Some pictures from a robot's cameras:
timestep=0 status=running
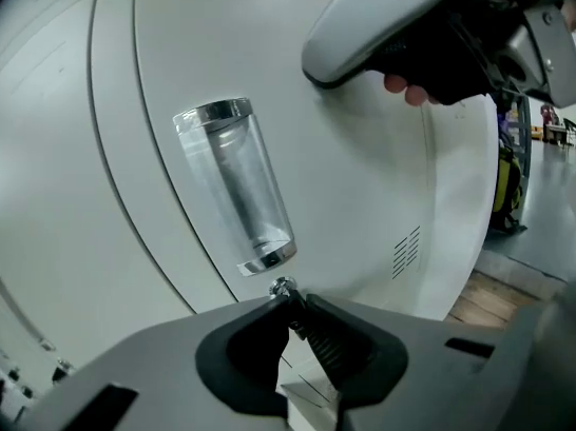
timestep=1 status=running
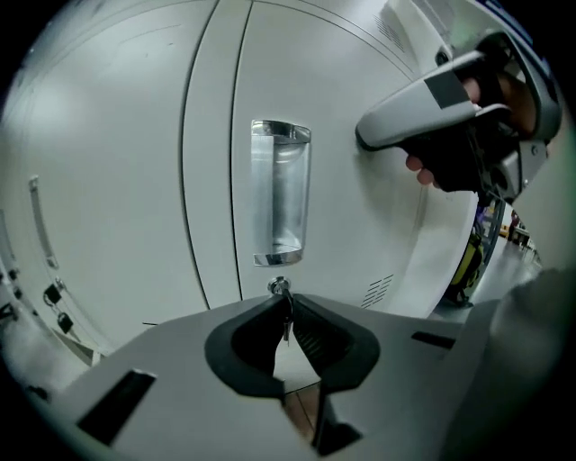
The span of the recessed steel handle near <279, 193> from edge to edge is four centimetres.
